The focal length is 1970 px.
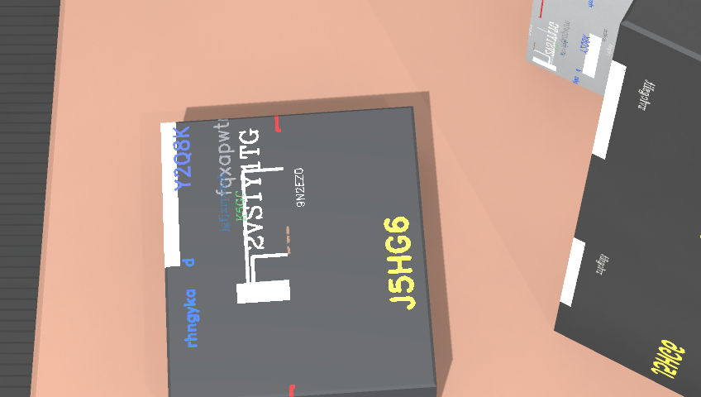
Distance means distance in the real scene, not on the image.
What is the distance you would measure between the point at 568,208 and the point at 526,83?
42 millimetres

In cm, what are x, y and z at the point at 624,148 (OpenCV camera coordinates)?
(6.2, -1.1, 44.2)

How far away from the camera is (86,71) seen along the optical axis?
23.71 inches

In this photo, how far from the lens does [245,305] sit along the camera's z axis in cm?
53.9

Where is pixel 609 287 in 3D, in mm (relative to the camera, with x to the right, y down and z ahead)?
(68, 23, 516)

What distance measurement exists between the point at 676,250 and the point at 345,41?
0.539 ft

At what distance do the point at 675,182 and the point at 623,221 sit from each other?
34 millimetres

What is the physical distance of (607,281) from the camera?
513 millimetres

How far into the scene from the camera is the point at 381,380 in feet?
1.74

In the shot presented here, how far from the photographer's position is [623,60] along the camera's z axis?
0.41m

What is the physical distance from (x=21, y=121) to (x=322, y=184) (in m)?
0.98

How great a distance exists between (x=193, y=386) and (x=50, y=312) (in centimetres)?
6.3

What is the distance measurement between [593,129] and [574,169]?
0.01 m

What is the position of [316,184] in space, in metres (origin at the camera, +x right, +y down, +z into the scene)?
(-0.010, -0.004, 0.553)

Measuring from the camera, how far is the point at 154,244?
579 mm

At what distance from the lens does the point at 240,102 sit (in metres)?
0.60

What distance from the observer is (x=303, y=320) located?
537 millimetres

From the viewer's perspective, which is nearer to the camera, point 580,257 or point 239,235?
point 580,257

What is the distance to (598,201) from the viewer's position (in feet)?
1.55
